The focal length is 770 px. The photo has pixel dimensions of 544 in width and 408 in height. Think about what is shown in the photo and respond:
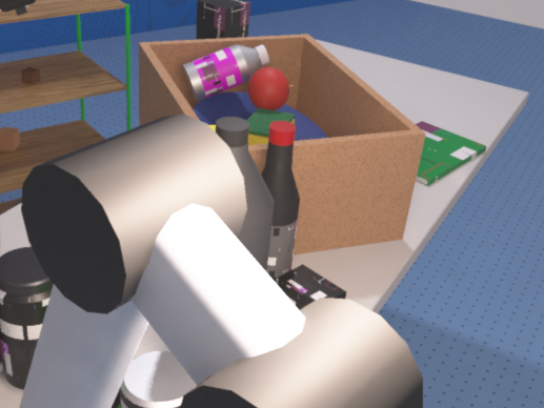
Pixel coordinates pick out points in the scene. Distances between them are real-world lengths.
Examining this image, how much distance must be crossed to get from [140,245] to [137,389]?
0.363 m

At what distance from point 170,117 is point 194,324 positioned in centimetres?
11.8

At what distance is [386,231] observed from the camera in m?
1.107

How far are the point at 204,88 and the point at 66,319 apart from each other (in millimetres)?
812

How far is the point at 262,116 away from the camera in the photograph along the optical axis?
1140 mm

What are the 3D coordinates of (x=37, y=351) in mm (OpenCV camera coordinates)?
(-144, 90, 462)

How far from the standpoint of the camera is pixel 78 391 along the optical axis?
455 mm

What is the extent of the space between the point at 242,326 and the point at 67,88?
5.933 feet

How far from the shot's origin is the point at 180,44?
49.73 inches

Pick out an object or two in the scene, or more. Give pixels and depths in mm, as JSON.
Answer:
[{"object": "bottle", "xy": [223, 69], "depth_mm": 1187}]

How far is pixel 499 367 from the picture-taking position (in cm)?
224.0

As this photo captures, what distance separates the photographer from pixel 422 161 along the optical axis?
1327mm

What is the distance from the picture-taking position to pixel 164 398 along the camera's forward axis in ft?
2.175

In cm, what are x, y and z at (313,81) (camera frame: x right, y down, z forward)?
(7.0, -20.9, 132.4)

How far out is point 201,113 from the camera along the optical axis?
119.3cm
